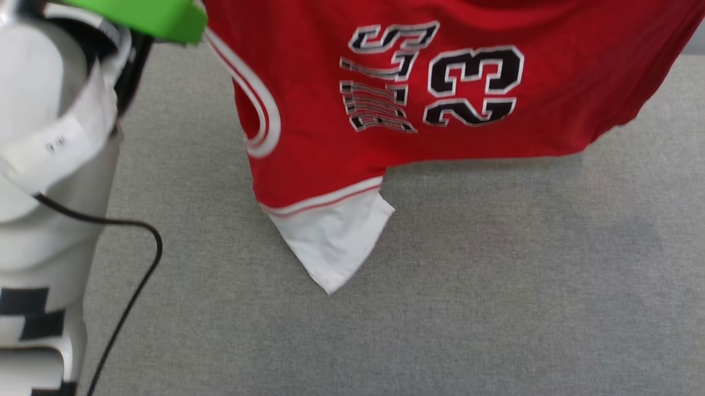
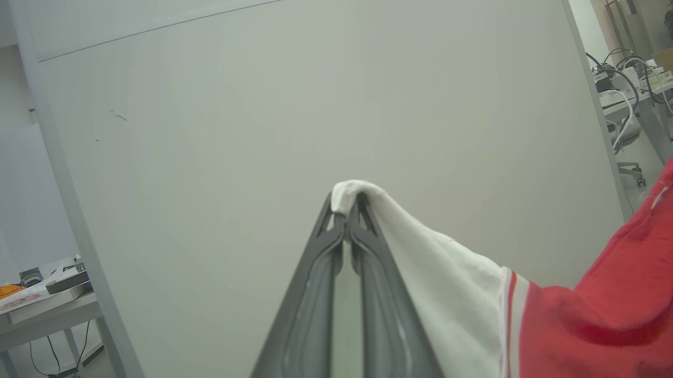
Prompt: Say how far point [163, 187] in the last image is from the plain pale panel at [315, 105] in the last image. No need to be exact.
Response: 34 centimeters

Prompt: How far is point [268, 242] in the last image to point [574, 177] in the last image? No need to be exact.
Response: 71 centimeters

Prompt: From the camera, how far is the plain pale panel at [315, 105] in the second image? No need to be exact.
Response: 53 centimeters

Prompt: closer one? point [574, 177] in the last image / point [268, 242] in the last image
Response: point [268, 242] in the last image

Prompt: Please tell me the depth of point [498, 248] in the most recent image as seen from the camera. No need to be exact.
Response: 55 centimeters

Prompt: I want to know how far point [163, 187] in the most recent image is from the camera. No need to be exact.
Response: 49 centimeters

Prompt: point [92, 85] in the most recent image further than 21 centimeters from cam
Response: yes

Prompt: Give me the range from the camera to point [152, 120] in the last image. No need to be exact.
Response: 49 centimeters

